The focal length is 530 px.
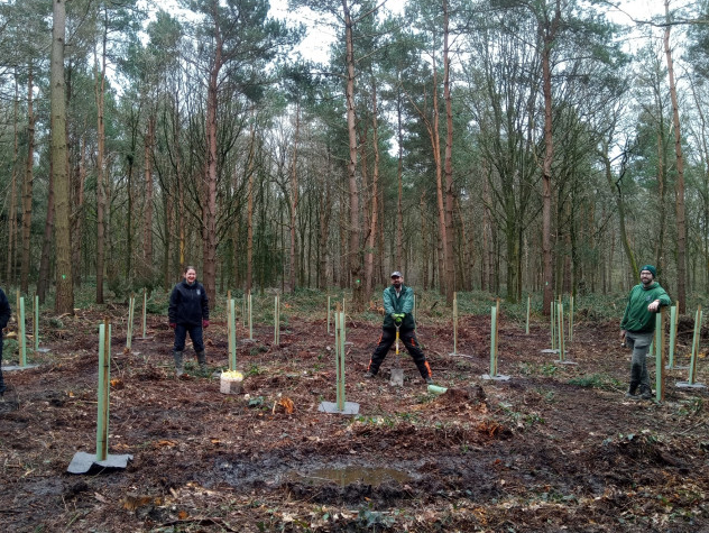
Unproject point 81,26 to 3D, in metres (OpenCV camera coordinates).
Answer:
(-9.49, -8.33, 18.18)

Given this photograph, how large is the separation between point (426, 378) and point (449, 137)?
13740 millimetres

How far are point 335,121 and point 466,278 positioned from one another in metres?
15.6

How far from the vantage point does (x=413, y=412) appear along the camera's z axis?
21.5 feet

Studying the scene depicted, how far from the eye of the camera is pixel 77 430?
5516 mm

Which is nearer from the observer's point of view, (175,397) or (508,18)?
(175,397)

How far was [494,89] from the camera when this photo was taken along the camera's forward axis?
891 inches

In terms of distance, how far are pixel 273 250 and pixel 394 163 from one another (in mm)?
9914

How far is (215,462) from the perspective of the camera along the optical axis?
4.71 metres

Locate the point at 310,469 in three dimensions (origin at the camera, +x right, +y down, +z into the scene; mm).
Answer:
(-398, 1817, 4716)

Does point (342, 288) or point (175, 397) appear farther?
point (342, 288)

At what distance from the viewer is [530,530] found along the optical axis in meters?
3.65

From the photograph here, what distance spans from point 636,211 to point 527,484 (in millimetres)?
34924

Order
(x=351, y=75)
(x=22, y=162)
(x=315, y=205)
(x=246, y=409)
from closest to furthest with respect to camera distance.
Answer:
(x=246, y=409) < (x=351, y=75) < (x=22, y=162) < (x=315, y=205)

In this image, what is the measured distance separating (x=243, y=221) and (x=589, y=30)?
20.7 metres

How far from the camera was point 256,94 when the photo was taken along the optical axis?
18505 millimetres

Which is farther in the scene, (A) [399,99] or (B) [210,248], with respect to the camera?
(A) [399,99]

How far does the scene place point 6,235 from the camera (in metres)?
25.5

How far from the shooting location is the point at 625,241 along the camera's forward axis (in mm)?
22217

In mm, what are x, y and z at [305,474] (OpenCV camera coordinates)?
(-428, 1811, 4597)

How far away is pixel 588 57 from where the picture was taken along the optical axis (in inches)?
686

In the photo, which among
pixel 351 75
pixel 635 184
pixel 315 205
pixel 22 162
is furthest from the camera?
pixel 315 205

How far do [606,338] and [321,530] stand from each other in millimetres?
14173
